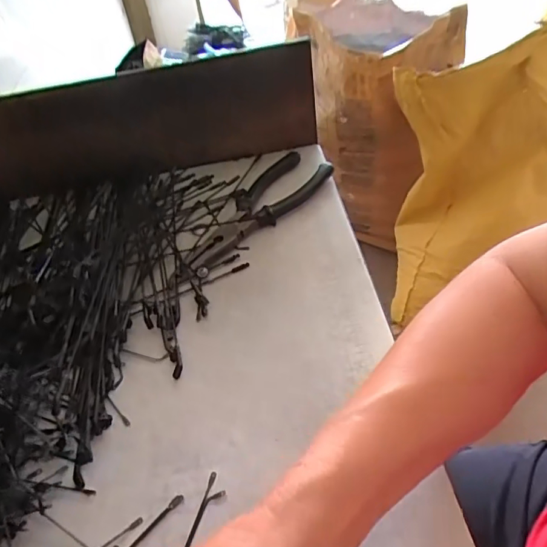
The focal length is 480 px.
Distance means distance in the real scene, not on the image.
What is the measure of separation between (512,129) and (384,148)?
308mm

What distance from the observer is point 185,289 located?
40.9 cm

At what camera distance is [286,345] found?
1.198 ft

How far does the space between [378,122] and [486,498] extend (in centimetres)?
83.7

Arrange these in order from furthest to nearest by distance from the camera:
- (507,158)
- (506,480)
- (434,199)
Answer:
(434,199), (507,158), (506,480)

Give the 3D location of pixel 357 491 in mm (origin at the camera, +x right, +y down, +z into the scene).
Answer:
(35, 92, 202)

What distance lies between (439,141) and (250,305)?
0.71m

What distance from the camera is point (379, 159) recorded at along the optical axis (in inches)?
45.81

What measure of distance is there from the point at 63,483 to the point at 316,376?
0.595ft

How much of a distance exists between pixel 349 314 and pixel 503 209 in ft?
2.54

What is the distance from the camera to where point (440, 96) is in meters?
0.84

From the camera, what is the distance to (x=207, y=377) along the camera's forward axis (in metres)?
0.35

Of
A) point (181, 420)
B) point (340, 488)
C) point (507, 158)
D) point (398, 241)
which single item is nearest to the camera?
point (340, 488)

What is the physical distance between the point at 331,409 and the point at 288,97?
0.35m

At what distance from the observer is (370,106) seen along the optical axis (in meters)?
1.02

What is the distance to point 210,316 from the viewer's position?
1.278 feet

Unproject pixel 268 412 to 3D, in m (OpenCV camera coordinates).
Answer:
(-0.003, 0.096, 0.330)

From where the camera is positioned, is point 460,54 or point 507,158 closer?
point 507,158

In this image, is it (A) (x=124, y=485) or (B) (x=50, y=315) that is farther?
(B) (x=50, y=315)

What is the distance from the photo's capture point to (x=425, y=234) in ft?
3.85

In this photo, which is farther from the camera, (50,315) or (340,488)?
(50,315)

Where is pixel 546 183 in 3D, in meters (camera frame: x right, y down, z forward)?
(0.545, -0.181, 0.959)

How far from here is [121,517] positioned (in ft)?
0.97
